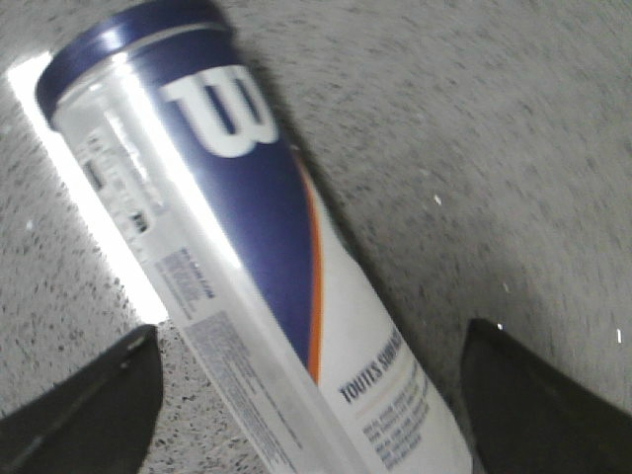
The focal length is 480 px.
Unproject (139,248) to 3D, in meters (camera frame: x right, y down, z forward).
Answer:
(-0.058, 0.007, 0.156)

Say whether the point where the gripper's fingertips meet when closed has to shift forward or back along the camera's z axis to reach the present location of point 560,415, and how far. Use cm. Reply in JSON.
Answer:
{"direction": "back", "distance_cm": 4.4}

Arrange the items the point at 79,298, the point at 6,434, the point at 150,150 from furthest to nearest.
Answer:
the point at 79,298 > the point at 150,150 > the point at 6,434

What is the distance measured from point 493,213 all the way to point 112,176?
175mm

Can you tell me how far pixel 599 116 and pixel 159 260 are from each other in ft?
0.731

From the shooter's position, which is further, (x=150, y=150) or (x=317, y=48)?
(x=317, y=48)

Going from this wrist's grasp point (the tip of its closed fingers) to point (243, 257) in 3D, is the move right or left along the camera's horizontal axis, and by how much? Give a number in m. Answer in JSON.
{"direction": "left", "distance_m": 0.025}

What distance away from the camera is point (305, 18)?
0.233 metres

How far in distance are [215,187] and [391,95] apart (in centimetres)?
11.9

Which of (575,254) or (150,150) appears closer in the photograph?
(150,150)

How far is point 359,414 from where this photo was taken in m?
0.161

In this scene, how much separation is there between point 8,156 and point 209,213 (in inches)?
4.42

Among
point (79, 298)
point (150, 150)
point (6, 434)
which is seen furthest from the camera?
point (79, 298)

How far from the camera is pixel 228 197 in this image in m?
0.154

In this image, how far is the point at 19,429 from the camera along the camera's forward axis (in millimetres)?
73

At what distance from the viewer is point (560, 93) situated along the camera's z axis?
244mm

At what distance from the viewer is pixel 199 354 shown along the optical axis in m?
0.165

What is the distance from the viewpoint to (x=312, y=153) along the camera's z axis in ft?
0.762

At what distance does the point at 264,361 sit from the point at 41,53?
0.170 meters

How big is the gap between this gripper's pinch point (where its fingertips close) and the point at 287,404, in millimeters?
50

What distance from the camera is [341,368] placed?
0.525 feet

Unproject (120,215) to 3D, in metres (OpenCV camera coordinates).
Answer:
(-0.063, -0.003, 0.155)

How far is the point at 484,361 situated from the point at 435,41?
185 mm

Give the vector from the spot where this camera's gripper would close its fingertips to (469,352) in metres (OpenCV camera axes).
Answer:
(0.032, -0.004, -0.011)

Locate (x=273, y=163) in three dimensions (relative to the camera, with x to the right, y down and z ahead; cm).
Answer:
(-1.6, -2.1, 16.2)

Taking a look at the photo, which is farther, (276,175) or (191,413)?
(191,413)

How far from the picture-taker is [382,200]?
0.234 metres
